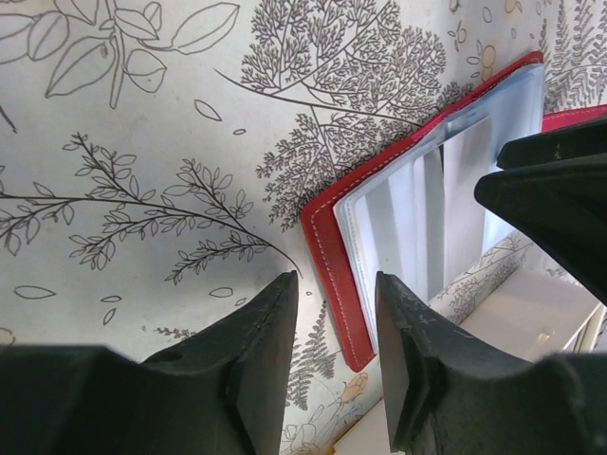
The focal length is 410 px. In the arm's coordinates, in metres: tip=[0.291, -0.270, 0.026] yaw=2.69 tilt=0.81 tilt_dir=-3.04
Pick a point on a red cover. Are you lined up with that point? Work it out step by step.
Red cover: pixel (323, 237)
Spot straight below the gripper: (321, 271)
Offset right in the image ≈ 0.001 m
Offset up in the image ≈ 0.015 m
Image right, in the arm's axes = (cos(yaw), sin(yaw)) = (cos(2.69), sin(2.69)) = (-0.900, 0.436)
Image up, in the arm's axes = (-sin(yaw), cos(yaw)) = (-0.436, -0.900)
Move = offset right × image right + offset up × image up = 0.001 × (-0.900, 0.436) + 0.015 × (-0.436, -0.900) = (-0.007, -0.013) m
New position = tip + move = (0.291, -0.270) + (-0.007, -0.013) = (0.284, -0.283) m
Distance to move = √((-0.007)² + (-0.013)²) = 0.015 m
Lined up (within 0.02 m)? 0.015 < 0.02, so yes
